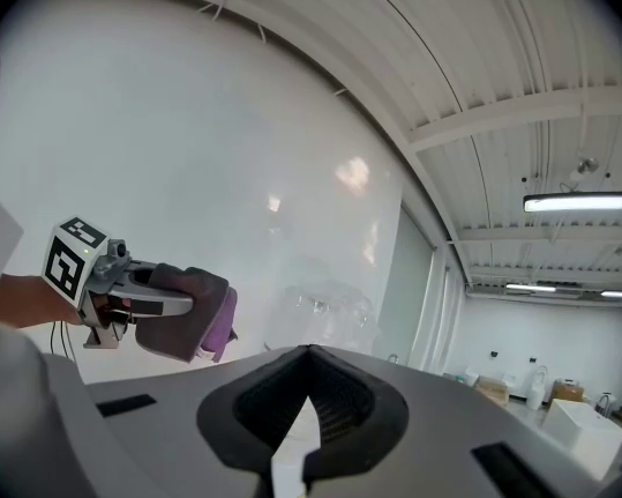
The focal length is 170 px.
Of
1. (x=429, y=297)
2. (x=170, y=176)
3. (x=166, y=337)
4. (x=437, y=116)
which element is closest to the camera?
(x=166, y=337)

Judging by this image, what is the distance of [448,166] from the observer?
136.7cm

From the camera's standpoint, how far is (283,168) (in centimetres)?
79.8

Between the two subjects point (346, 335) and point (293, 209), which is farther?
point (293, 209)

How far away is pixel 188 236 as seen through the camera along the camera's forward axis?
563mm

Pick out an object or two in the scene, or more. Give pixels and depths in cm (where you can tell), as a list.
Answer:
- cloth [197,318]: 19.4 cm
- bottle [321,307]

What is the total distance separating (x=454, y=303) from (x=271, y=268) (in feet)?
12.742

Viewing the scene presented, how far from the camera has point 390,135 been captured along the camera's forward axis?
119.0 centimetres

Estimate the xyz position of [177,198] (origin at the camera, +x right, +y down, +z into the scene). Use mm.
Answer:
(-492, -193, 542)

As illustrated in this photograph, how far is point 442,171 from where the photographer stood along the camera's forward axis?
1451 mm

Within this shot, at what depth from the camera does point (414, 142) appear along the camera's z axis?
1.162 metres

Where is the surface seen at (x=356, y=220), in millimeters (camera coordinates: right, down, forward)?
(282, -183, 1065)

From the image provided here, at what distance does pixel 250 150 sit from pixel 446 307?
352.9cm

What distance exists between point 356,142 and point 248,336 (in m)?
1.355

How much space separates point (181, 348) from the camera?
0.183 metres

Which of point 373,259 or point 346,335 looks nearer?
point 346,335

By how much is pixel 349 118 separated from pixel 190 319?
1457 mm

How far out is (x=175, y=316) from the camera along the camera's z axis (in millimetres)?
188
